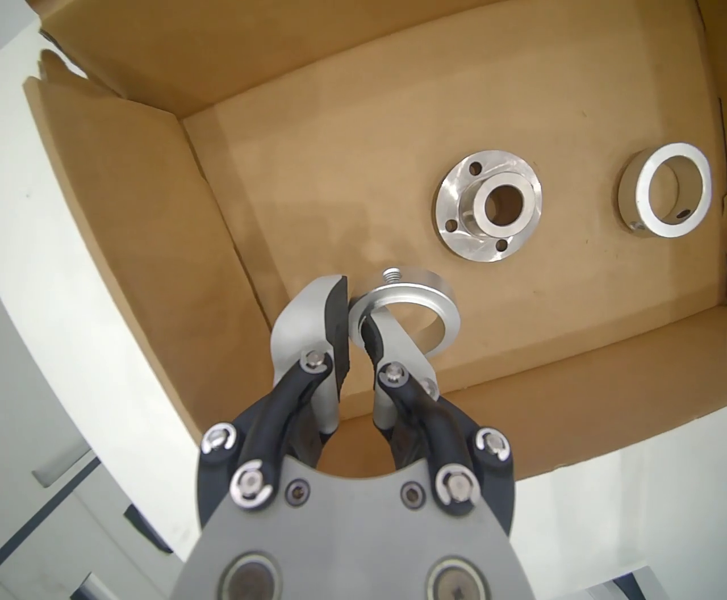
The surface at <260, 79> appears at a camera distance of 134 millimeters.
In camera coordinates, the surface at <477, 47> has a depth of 128 millimeters.
The range offset of the surface at <153, 436> beyond the surface at <502, 242> is 47 millimeters.
Seen from the camera, the surface at <115, 329> lies at a depth of 171 millimeters.
Taking depth into account, the surface at <477, 47> and the surface at <260, 79> are 111 millimeters apart.
In the real scene, the surface at <153, 436> and the surface at <115, 329> are separated by 85 millimeters, point to point.
